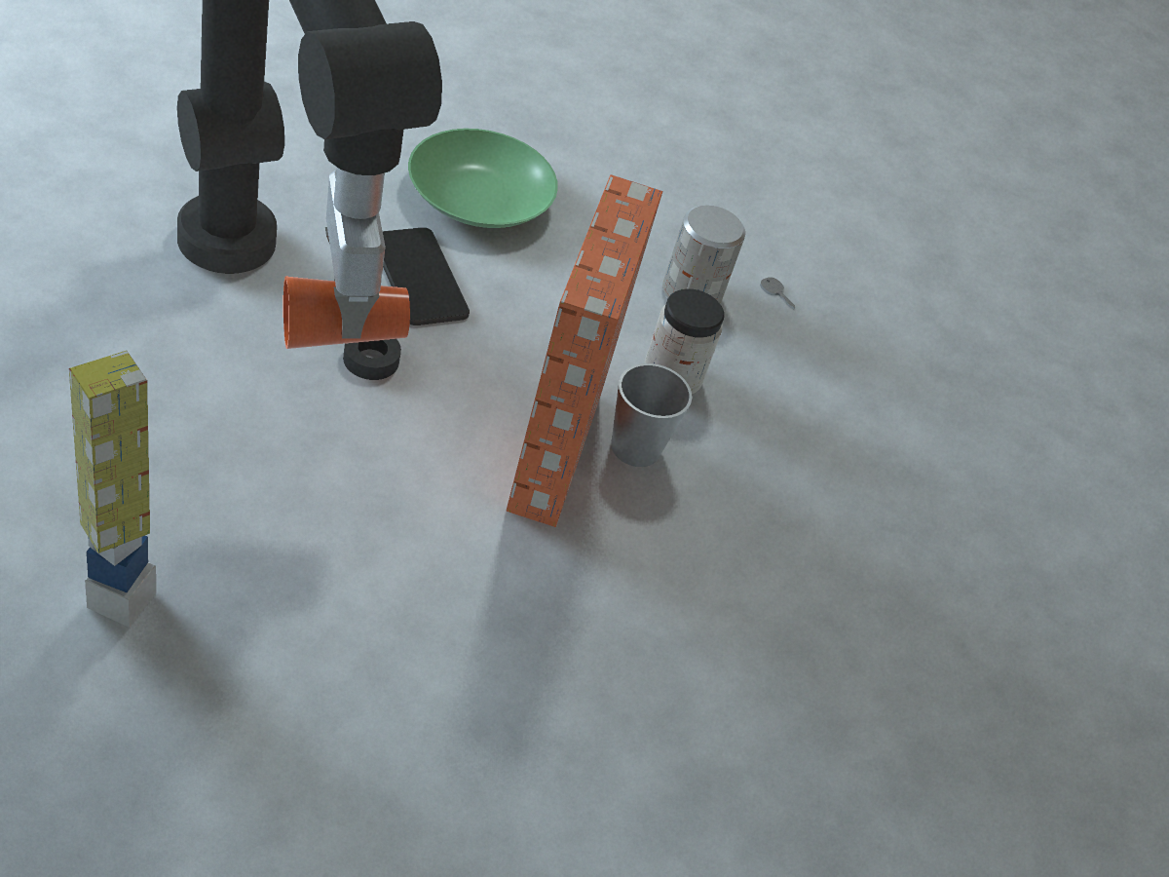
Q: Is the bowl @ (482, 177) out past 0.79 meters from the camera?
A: Yep
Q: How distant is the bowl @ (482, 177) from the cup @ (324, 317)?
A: Around 0.58 meters
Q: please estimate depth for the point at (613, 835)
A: Around 1.27 meters
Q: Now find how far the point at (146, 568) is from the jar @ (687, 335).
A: Around 0.61 meters
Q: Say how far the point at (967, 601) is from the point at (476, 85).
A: Around 0.95 meters
